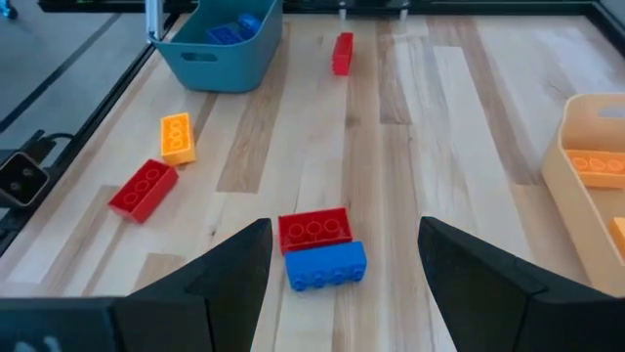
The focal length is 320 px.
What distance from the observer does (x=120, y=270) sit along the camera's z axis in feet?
0.935

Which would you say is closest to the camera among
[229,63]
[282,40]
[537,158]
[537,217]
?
[537,217]

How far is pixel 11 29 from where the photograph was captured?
2.361 metres

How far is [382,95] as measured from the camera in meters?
0.426

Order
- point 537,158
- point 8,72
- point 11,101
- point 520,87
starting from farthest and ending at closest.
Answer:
point 8,72, point 11,101, point 520,87, point 537,158

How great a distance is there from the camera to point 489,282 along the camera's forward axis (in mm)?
68

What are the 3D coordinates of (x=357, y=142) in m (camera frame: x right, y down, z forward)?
(0.049, -0.042, 0.374)

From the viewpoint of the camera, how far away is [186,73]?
0.413 m

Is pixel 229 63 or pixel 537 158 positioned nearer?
pixel 537 158

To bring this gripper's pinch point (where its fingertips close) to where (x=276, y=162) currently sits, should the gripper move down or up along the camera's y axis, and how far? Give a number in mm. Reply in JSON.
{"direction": "up", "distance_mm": 35}

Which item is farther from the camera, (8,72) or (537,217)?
(8,72)

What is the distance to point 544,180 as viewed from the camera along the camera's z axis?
33.0 centimetres

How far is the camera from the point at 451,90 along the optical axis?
427mm

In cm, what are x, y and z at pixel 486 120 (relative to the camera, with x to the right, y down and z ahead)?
(21.1, -7.0, 38.9)

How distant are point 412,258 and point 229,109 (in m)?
0.294

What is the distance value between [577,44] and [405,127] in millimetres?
346

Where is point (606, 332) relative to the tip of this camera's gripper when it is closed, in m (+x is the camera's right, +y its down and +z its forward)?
(0.030, 0.003, -0.065)

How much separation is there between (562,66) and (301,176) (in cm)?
42.2

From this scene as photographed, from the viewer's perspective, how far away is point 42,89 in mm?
1892

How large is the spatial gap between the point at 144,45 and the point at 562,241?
688 mm

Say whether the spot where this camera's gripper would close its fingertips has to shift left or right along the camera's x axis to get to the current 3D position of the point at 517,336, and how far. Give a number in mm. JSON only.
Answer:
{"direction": "right", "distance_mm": 29}

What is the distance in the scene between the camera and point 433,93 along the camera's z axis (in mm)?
426

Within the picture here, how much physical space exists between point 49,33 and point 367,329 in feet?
10.239

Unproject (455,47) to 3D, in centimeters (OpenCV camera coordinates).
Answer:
(21.9, -20.4, 49.3)

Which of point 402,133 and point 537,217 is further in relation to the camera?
point 402,133

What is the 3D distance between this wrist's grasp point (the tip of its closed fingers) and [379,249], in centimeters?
19.2

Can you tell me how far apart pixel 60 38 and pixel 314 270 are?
2938 mm
